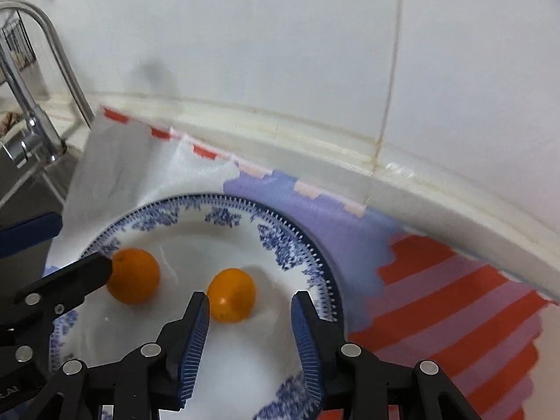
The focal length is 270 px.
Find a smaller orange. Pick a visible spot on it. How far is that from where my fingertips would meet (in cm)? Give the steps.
Where the fingertips would meet: pixel (252, 300), depth ≈ 12.9 cm
Smaller orange: pixel (230, 294), depth ≈ 15.6 cm
Forward = object depth - fingertip depth = 15.6 - 12.9 = 2.7 cm
Right of the fingertips ≈ -1.3 cm
Down from the fingertips ≈ 0.4 cm
Total distance = sqrt(forward^2 + right^2 + down^2) = sqrt(2.7^2 + (-1.3)^2 + 0.4^2) = 3.0 cm
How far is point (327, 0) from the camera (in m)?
0.117
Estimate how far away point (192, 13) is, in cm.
16.9
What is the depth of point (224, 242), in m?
0.208
